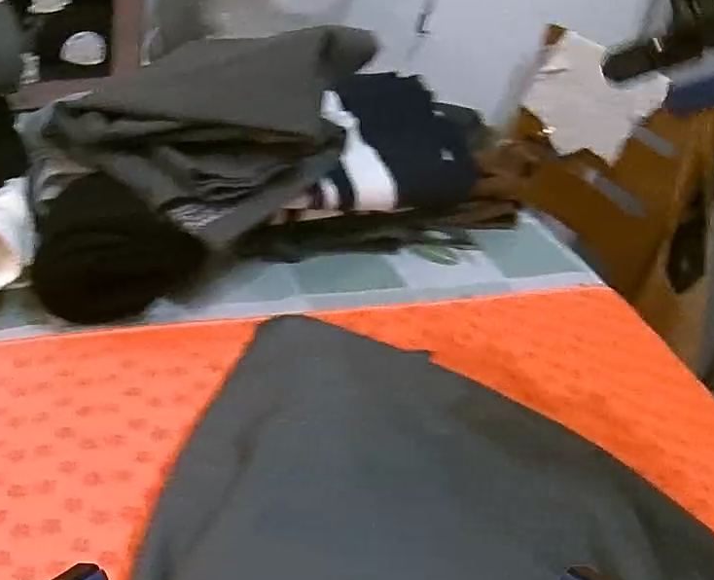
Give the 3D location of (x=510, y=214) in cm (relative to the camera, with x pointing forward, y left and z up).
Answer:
(74.7, -15.9, 8.1)

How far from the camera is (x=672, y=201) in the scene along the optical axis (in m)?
1.07

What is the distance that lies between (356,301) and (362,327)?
0.131 ft

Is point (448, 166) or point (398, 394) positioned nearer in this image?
point (398, 394)

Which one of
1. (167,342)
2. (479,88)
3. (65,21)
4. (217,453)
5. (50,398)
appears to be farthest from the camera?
(479,88)

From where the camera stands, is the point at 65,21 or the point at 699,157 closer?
the point at 65,21

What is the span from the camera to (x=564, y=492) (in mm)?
361

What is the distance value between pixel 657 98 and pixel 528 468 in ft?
3.16

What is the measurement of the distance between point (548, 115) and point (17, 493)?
1172 mm

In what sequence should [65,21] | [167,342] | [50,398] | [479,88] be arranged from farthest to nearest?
[479,88] > [65,21] > [167,342] > [50,398]

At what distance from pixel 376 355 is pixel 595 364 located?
0.697 ft

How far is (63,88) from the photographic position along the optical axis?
2.840 feet

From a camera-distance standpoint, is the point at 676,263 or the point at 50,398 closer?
the point at 50,398

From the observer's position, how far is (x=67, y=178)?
575 millimetres

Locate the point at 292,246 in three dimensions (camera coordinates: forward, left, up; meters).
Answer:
(0.626, 0.055, 0.038)

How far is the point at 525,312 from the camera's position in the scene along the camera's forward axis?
0.62 m

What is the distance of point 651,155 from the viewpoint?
3.726 feet

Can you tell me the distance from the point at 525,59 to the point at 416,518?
124.0 centimetres

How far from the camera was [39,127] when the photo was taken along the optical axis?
2.006 feet

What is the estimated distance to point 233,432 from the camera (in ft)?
1.29

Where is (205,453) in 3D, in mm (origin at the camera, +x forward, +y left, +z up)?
(387, 83, -88)

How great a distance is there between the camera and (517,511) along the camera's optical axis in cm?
34.8

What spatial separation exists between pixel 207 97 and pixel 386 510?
34.6 centimetres
